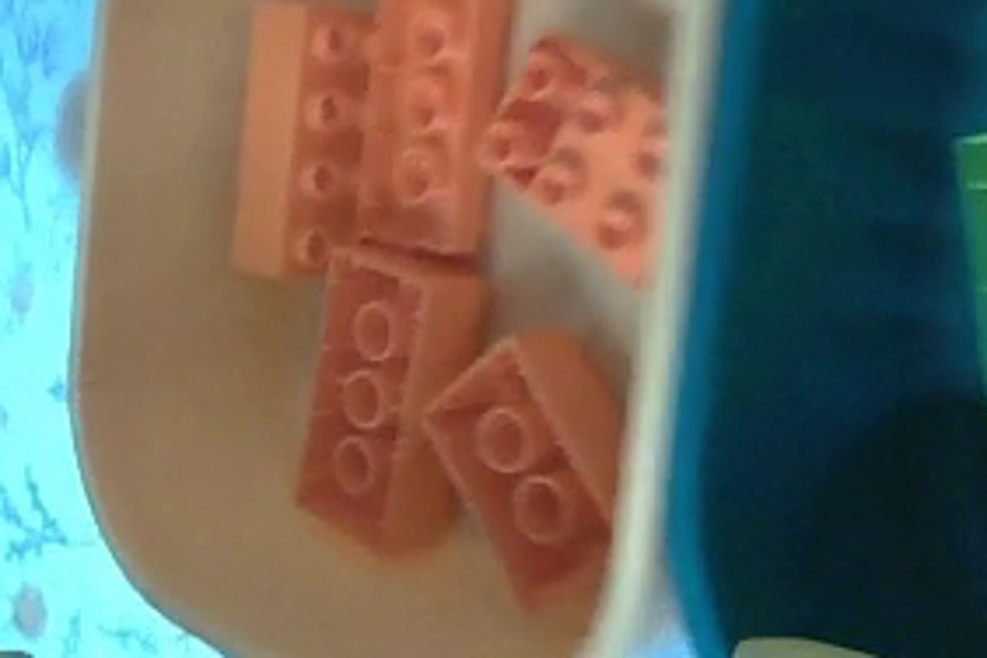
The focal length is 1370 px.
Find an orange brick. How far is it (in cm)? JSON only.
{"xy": [309, 50], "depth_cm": 31.4}
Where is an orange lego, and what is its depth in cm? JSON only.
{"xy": [404, 327], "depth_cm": 30.1}
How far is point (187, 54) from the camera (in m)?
0.328
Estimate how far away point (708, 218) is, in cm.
19.8
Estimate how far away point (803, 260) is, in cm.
20.9
